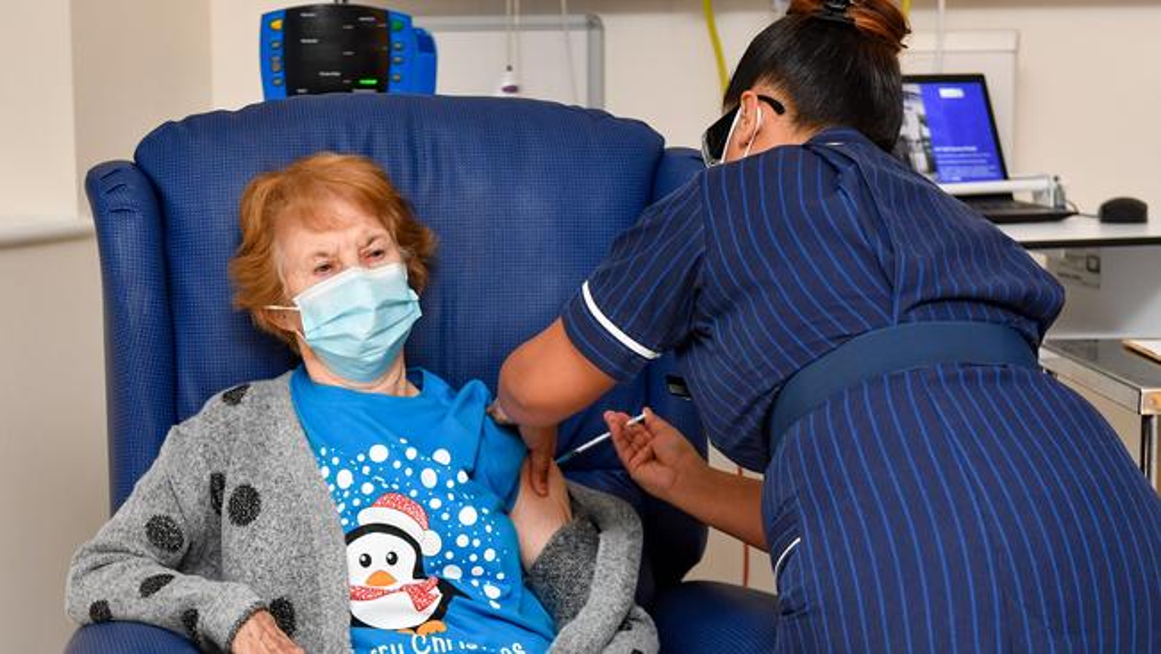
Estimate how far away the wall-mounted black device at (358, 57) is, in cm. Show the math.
Opposite edges: (258, 52), (436, 46)
Real size ≈ 27.5 cm
Size in the image = √((436 − 258)² + (52 − 46)²) = 178 px
Focal length ≈ 1440 px
Distance = focal length × real size ÷ size in the image = 1440 × 27.5 ÷ 178 = 222.5 cm
